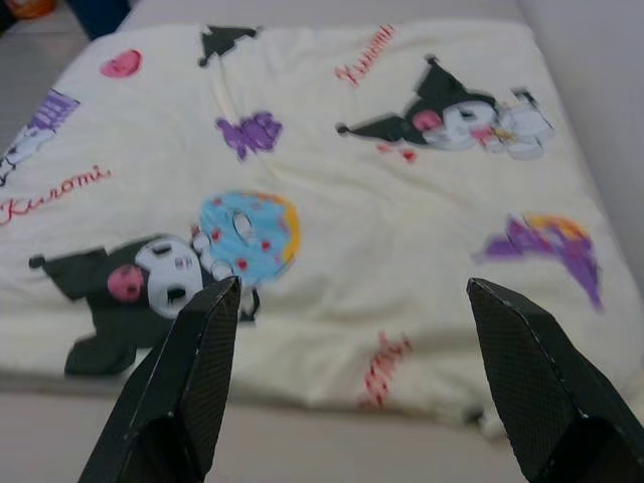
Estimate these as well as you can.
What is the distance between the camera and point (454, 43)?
Point (454, 43) has a depth from the camera of 65.9cm.

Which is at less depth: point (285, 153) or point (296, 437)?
Checking point (285, 153) against point (296, 437), the one with less depth is point (296, 437).

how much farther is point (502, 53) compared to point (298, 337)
With point (298, 337) set to zero depth, point (502, 53) sits at 23.0cm.

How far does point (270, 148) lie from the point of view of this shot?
The camera is separated from point (270, 148) by 56.0cm.

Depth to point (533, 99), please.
Point (533, 99) has a depth from the camera of 56.0cm.

